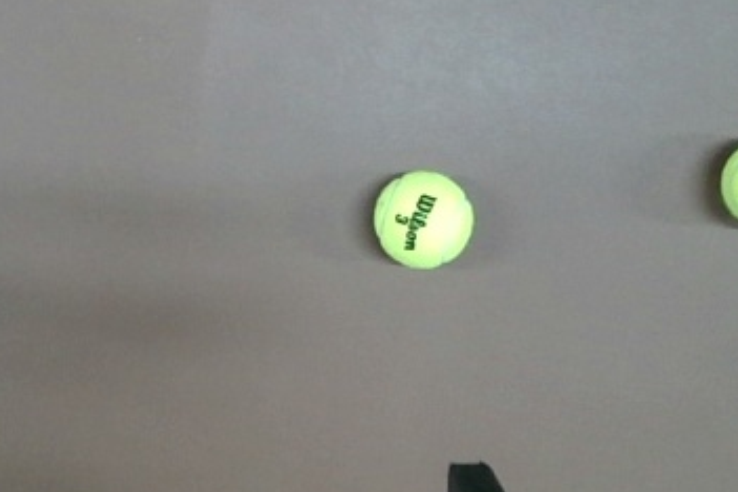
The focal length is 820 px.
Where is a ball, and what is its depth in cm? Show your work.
Position in the image: (423, 213)
Edges: (375, 219), (472, 219)
Size in the image = 472 - 375 = 97 px
Real size ~ 6.6 cm
Depth = focal length * real size / size in the image = 820 * 6.6 / 97 = 55.8 cm
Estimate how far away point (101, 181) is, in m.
0.613
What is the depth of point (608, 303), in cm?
60.5
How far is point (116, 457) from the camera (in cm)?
63.3
